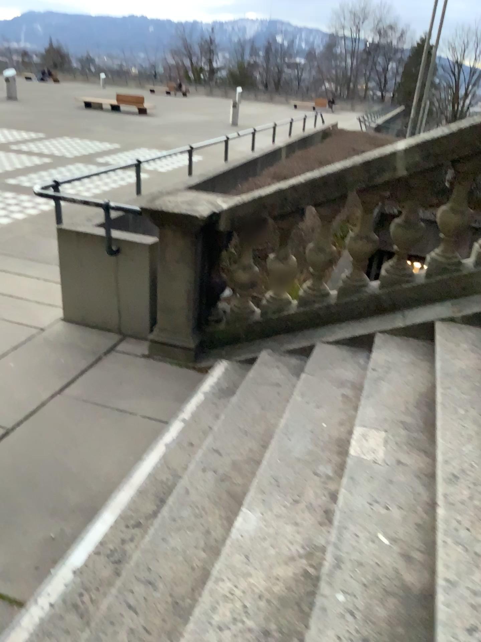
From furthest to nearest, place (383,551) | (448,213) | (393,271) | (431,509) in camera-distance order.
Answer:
(393,271) > (448,213) > (431,509) > (383,551)

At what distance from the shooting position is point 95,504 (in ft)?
8.43

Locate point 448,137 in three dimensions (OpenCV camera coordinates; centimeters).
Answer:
(118, -99, 303)

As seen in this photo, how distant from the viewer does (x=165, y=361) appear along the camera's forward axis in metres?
3.93

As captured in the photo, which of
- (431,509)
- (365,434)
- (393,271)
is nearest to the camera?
(431,509)

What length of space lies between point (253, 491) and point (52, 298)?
317 centimetres

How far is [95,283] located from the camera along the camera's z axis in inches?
162

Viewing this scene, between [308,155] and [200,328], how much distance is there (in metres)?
1.43

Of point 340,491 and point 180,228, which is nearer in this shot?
point 340,491

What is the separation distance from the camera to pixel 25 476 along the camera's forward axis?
107 inches

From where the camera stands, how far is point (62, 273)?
415 cm

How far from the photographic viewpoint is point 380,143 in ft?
10.5

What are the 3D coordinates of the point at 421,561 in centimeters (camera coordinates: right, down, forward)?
(58, 80, 172)

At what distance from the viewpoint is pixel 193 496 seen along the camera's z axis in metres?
2.31

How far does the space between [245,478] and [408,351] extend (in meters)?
1.28

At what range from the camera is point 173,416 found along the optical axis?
3.26 m

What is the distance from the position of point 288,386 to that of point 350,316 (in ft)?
2.39

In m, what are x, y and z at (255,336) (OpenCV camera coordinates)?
(0.11, 0.16, 3.84)

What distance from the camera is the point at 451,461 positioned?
1982 mm

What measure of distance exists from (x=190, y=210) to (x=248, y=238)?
44cm

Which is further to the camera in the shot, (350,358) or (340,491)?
(350,358)

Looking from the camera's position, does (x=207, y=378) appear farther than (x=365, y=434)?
Yes

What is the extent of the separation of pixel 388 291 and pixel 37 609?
2.59 metres
